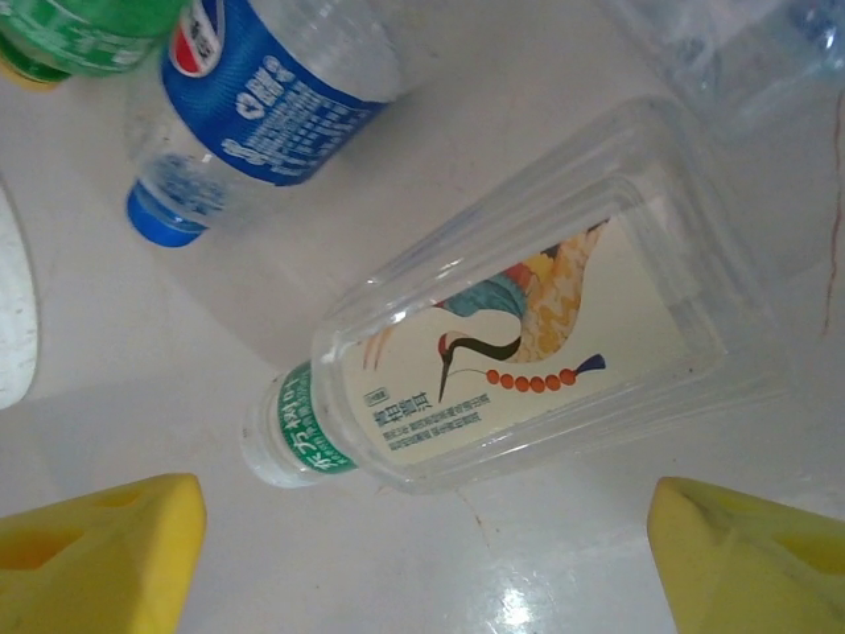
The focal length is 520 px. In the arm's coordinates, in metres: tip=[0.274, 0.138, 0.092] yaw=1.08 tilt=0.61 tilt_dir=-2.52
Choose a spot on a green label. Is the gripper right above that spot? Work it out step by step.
Green label: pixel (304, 435)
Spot straight below the gripper: (474, 460)
Error right in the image ≈ -0.062 m
Error up in the image ≈ -0.015 m (measured in the arm's xy plane; from this camera angle, the point appears above the landing spot)
Image right, in the arm's axes = (cos(yaw), sin(yaw)) = (cos(1.08), sin(1.08)) = (0.471, 0.882)
Image up, in the arm's axes = (-sin(yaw), cos(yaw)) = (-0.882, 0.471)
Move = error right × image right + error up × image up = -0.062 × (0.471, 0.882) + (-0.015) × (-0.882, 0.471) = (-0.016, -0.062) m
Target = tip + move = (0.274, 0.138) + (-0.016, -0.062) = (0.258, 0.076) m
Distance to move = √((-0.016)² + (-0.062)²) = 0.064 m
Lined up (within 0.02 m)? 0.064 ≥ 0.02, so no
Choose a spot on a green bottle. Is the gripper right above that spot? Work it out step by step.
Green bottle: pixel (54, 40)
Spot straight below the gripper: (474, 460)
Error right in the image ≈ -0.179 m
Error up in the image ≈ 0.112 m
Image right, in the arm's axes = (cos(yaw), sin(yaw)) = (cos(1.08), sin(1.08)) = (0.471, 0.882)
Image up, in the arm's axes = (-sin(yaw), cos(yaw)) = (-0.882, 0.471)
Move = error right × image right + error up × image up = -0.179 × (0.471, 0.882) + 0.112 × (-0.882, 0.471) = (-0.183, -0.105) m
Target = tip + move = (0.274, 0.138) + (-0.183, -0.105) = (0.091, 0.033) m
Distance to move = √((-0.183)² + (-0.105)²) = 0.211 m
Lined up (within 0.02 m)? 0.211 ≥ 0.02, so no
